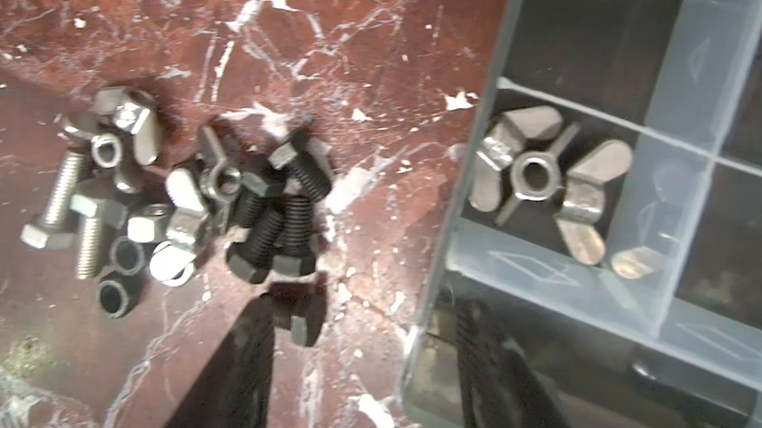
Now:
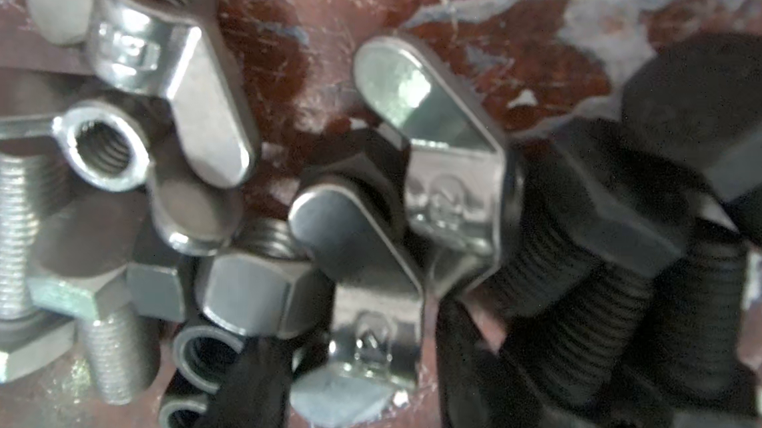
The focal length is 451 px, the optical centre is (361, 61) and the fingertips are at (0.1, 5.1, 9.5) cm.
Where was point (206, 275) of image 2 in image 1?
[133, 212]
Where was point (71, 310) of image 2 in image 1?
[84, 213]
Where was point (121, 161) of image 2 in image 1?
[111, 156]
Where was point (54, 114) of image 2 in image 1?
[95, 136]
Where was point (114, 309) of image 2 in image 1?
[99, 216]
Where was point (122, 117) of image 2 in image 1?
[116, 140]
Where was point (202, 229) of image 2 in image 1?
[134, 181]
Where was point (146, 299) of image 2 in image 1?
[110, 210]
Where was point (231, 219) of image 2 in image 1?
[144, 179]
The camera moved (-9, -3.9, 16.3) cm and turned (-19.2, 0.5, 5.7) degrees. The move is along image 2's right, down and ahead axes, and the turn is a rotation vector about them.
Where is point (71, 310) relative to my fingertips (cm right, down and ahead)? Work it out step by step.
In image 1: (84, 213)
Lens distortion: small
Corrected for the turn = (84, 213) rotated by (19.2, -0.5, -5.7) degrees = (104, 82)
Parallax in y = 82 − 310 = -228 px
Pixels from centre = 82 − 61 = 21 px
Depth = (focal length × move down − pixels from centre × move ahead) / parallax = (451 × (-3.9) − 21 × 16.3) / (-228) = (-1758.9 − 342.3) / (-228) = -2101.2 / (-228) = 9.2 cm
Right of the camera ≈ -5.9 cm
Down from the camera ≈ 4.7 cm
Offset = (right, down, depth) − fingertips = (-5.9, 4.7, 9.2) − (0.1, 5.1, 9.5) = (-6.0, -0.4, -0.3) cm
Is that point where the fingertips would close? no
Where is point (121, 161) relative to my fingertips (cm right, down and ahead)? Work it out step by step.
In image 1: (111, 156)
Lens distortion: small, but non-square pixels can throw off triangulation
Depth by eye ≈ 8.3 cm
Right of the camera ≈ -4.4 cm
Down from the camera ≈ 1.7 cm
Offset = (right, down, depth) − fingertips = (-4.4, 1.7, 8.3) − (0.1, 5.1, 9.5) = (-4.5, -3.4, -1.2) cm
Is that point where the fingertips would close? no
